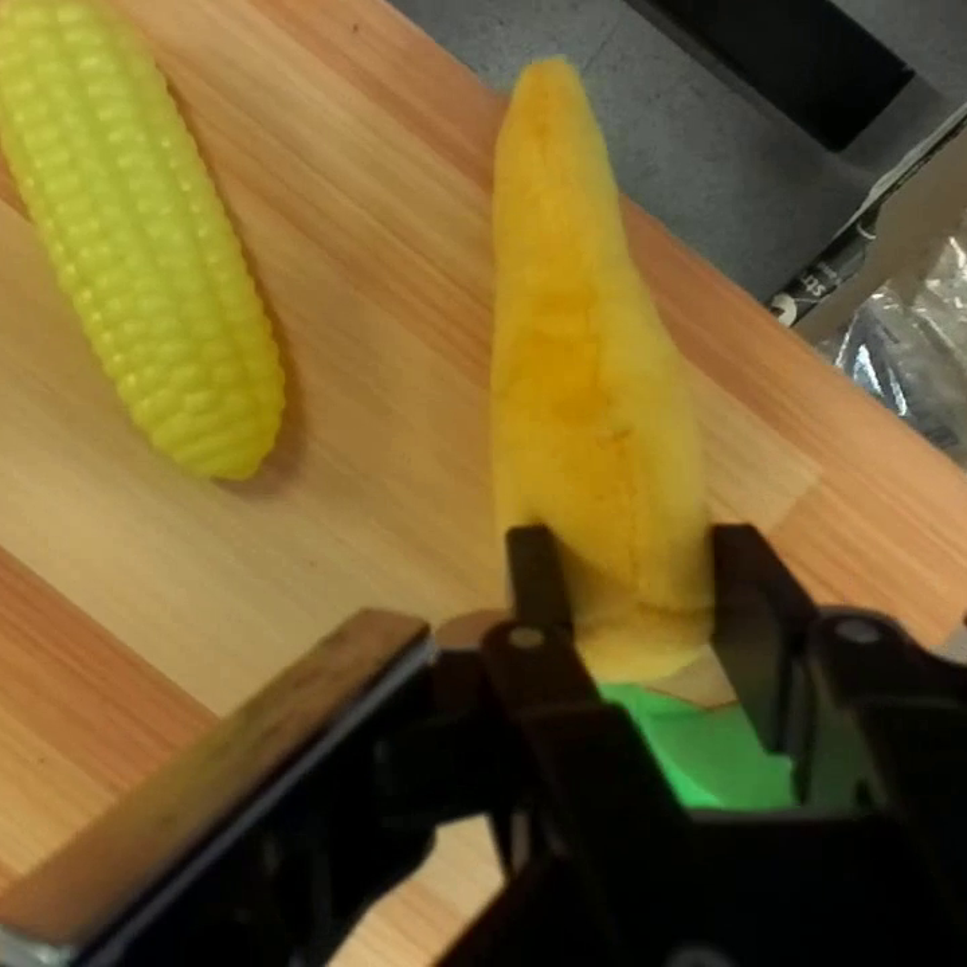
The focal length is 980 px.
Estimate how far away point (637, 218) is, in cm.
18.8
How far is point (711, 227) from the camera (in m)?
0.735
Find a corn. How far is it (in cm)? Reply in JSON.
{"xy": [98, 145], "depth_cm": 16.7}
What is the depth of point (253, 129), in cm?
19.1
